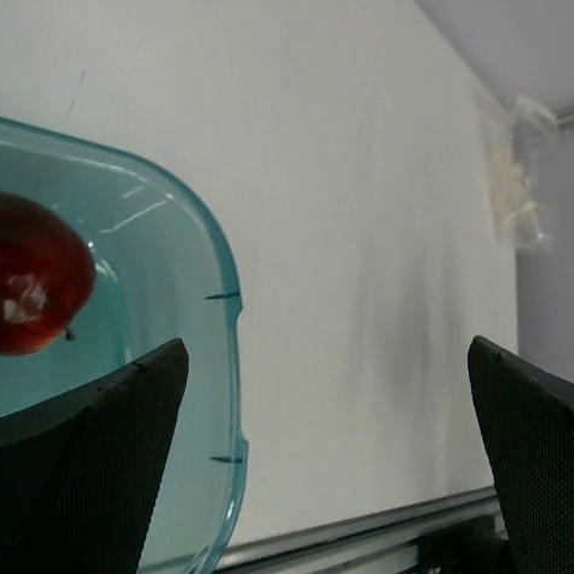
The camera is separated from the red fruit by 208 millimeters.
